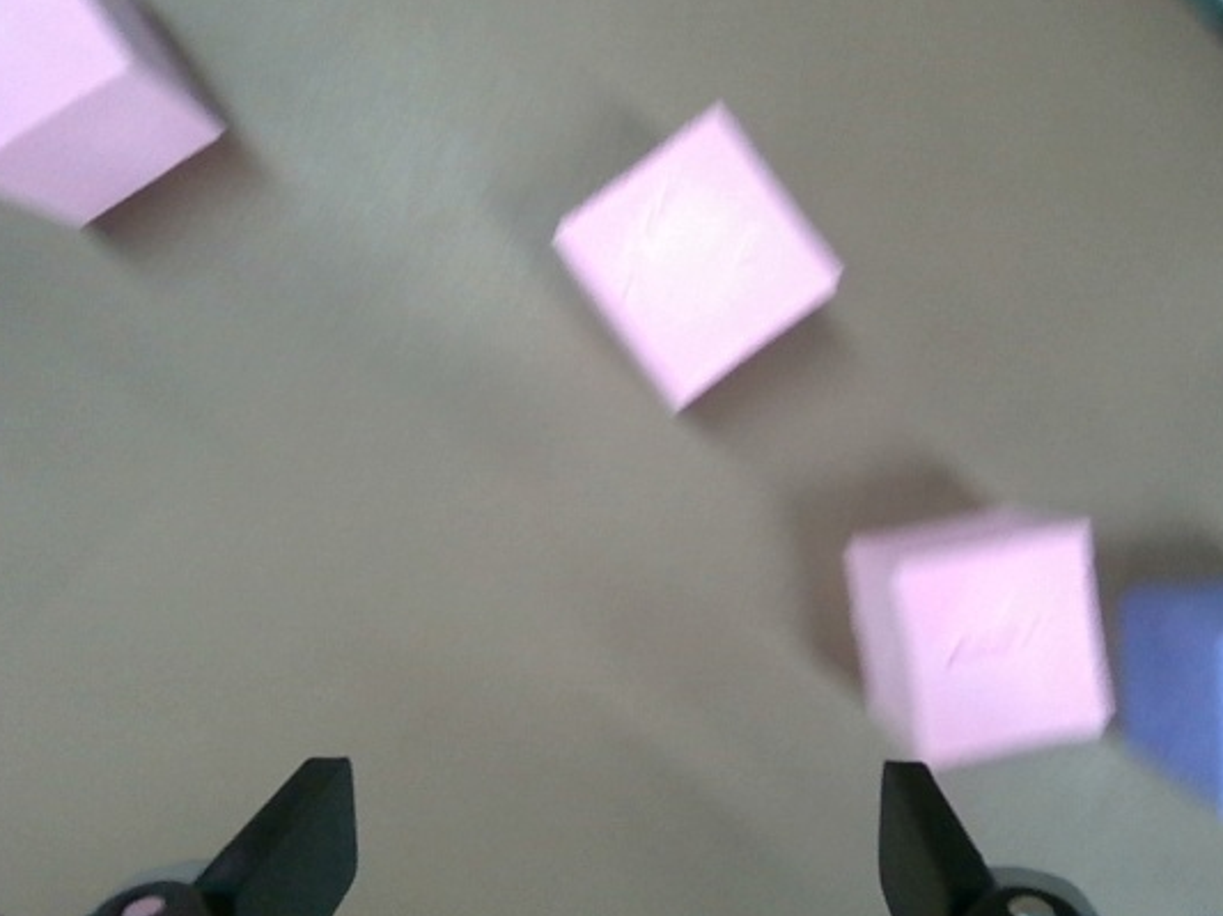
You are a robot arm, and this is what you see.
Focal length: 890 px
quick one: does the pink cube at pixel (978, 630) move right or left to get to the pink block at pixel (694, 255)?

left

Does the pink block at pixel (694, 255) measure less than 0.03m in width?

no

On the screen, to get to the pink cube at pixel (978, 630), which vertical direction does the pink block at pixel (694, 255) need to take?

down

